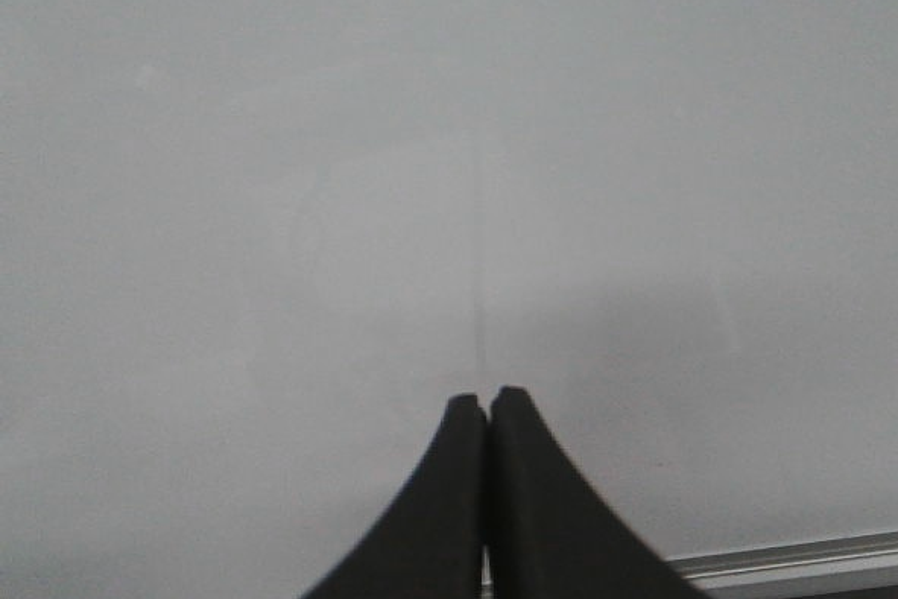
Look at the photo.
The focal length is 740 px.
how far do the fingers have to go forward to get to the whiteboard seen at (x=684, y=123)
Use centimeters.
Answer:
9.5 centimeters
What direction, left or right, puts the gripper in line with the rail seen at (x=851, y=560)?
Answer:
Right
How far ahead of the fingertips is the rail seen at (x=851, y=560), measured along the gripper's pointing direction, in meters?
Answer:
0.080 meters
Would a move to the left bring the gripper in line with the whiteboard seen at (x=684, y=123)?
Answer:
No
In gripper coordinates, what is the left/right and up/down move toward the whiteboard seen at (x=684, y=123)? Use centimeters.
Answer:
Right by 5.1 centimeters / up by 3.2 centimeters
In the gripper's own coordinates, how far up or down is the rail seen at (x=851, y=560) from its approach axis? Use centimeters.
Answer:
Down by 9.8 centimeters
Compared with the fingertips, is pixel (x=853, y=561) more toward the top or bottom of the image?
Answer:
Bottom
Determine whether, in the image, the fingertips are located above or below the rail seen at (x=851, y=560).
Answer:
Above
